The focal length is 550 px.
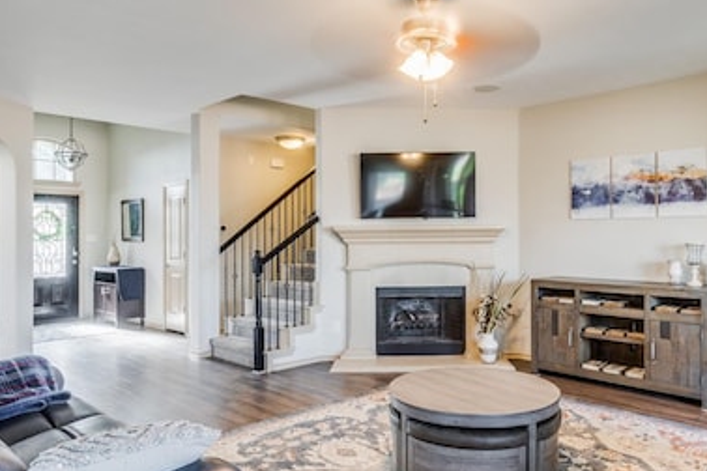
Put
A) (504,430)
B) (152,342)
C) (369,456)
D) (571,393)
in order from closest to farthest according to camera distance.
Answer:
(504,430) → (369,456) → (571,393) → (152,342)

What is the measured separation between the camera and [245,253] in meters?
7.78

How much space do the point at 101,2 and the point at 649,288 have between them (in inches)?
176

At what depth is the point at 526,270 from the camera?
5.89 metres

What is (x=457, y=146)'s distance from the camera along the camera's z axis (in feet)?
19.6

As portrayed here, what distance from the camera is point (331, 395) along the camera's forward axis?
4.75m

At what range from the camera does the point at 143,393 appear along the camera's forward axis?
16.6 feet

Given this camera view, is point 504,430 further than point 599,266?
No

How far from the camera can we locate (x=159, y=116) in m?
6.61

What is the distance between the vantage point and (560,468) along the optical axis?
309 cm

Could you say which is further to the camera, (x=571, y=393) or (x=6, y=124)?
(x=6, y=124)

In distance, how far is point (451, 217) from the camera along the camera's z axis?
5885 mm

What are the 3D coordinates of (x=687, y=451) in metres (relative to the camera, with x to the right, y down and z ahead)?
(2.06, 1.33, 3.25)

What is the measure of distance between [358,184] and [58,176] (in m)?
5.74

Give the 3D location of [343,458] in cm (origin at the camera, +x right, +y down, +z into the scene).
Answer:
(-4, 133, 338)

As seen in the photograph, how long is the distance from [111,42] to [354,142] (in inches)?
105

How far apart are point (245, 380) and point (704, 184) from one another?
14.8ft

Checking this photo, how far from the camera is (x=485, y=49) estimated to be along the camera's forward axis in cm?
398

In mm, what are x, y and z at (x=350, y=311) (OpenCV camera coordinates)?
(-2, 812, 6051)

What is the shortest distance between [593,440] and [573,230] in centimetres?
252

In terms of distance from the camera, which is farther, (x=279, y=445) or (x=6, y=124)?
(x=6, y=124)

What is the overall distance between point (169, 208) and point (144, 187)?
77 centimetres

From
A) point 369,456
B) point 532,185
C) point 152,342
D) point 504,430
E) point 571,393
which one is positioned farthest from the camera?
point 152,342
